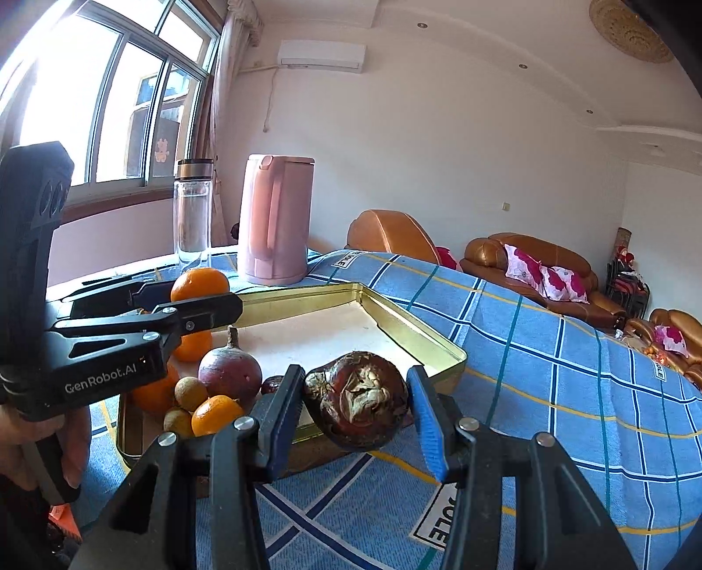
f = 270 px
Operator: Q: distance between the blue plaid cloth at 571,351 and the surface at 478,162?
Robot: 8.6 feet
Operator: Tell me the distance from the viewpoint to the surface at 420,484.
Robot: Approximately 0.5 feet.
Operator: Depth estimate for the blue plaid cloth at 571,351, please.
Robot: 0.9 feet.
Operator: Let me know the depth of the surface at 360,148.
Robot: 7.1 feet, roughly.
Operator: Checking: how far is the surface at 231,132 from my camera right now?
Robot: The camera is 6.5 feet from the surface at 231,132.
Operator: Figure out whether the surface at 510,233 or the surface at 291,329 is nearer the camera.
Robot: The surface at 291,329 is the nearer one.
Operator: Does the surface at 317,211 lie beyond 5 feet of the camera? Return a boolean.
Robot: true
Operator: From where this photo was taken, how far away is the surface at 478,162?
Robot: The depth is 7.4 feet.
